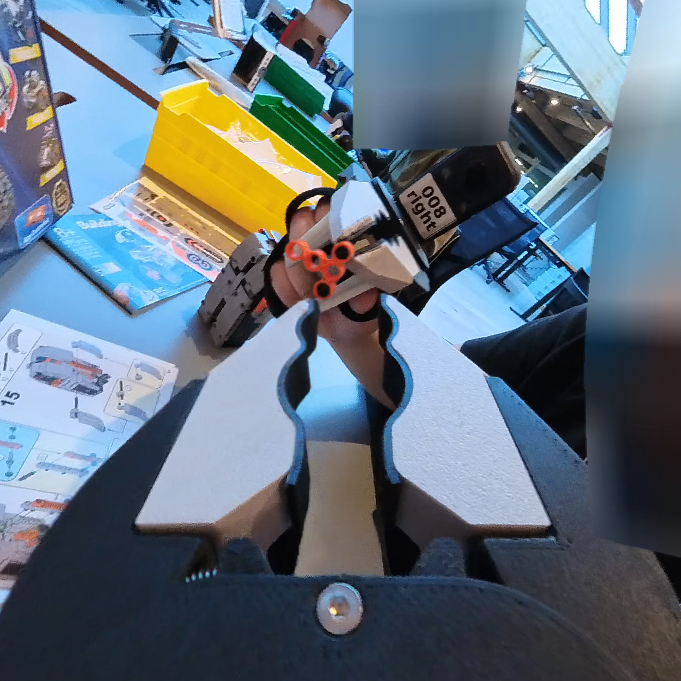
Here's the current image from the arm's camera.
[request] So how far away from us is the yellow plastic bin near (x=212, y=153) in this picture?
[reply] 54.6 cm
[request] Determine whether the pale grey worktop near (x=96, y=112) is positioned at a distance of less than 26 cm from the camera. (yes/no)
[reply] No
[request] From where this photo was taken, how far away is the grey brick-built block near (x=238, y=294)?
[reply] 38.9 cm
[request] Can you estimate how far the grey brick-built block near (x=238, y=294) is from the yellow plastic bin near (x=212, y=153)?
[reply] 27.7 cm
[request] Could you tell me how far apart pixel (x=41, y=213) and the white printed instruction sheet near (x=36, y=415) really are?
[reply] 17.5 cm
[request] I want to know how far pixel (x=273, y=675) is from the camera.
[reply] 4.5 cm
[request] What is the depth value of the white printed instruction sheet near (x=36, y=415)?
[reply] 26.6 cm
